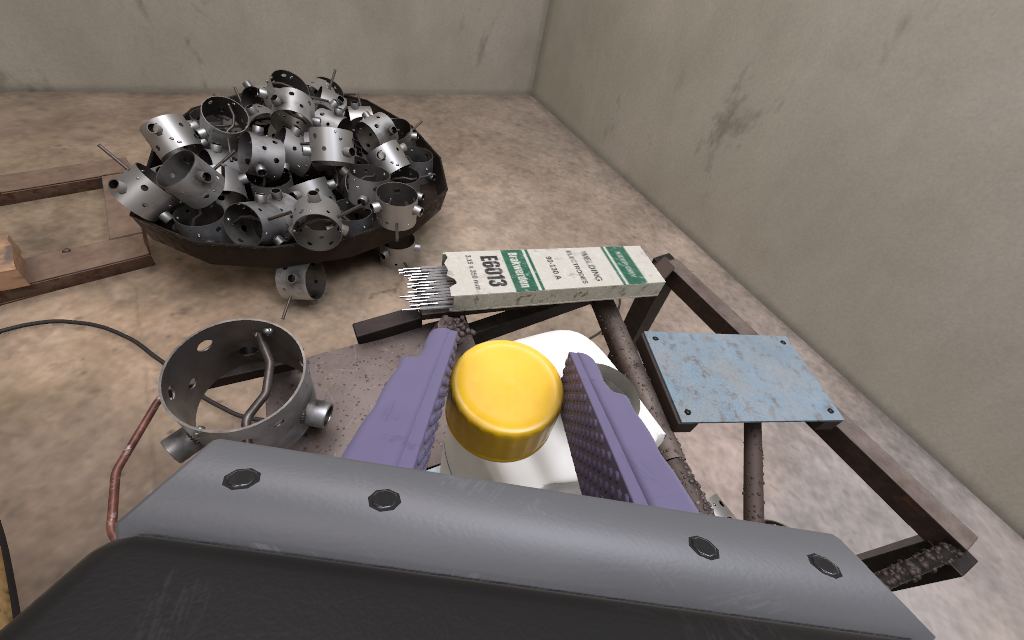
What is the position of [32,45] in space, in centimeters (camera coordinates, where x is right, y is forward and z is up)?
(-187.1, 166.3, 107.1)

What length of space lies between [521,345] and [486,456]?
0.159 ft

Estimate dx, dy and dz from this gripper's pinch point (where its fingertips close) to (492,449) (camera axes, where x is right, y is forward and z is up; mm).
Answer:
(-6, -21, -30)

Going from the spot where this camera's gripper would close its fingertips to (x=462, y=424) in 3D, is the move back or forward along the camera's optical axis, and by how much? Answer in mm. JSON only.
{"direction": "back", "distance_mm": 21}

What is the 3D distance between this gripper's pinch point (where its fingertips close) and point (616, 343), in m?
0.48

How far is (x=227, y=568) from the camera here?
48 millimetres

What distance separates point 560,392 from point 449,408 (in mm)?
45

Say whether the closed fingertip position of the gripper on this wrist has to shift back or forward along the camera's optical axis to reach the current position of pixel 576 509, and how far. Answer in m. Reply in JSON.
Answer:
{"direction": "back", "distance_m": 0.114}

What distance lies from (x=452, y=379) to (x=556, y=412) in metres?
0.04

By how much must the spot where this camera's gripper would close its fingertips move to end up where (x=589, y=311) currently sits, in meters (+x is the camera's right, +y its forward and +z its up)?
(0.269, 1.284, 0.049)

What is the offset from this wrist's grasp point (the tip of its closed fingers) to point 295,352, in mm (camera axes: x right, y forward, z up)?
(-224, 259, -14)

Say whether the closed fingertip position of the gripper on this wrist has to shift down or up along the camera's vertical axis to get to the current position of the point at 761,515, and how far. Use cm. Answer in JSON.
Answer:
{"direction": "down", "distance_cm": 20.8}

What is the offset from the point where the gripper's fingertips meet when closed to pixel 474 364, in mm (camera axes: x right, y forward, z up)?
(-14, -10, 2)

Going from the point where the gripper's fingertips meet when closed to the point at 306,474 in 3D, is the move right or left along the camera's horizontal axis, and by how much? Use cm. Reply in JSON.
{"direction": "left", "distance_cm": 3.0}

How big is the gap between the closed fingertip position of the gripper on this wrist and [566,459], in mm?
72

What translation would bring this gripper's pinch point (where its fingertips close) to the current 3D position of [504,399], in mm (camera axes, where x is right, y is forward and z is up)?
(-1, -19, -11)

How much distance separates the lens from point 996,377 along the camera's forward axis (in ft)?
3.76

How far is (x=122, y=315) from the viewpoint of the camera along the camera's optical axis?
1126 millimetres

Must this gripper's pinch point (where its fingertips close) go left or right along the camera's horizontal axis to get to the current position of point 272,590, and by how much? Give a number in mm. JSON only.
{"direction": "left", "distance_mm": 25}

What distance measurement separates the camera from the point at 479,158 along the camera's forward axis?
81.19 inches
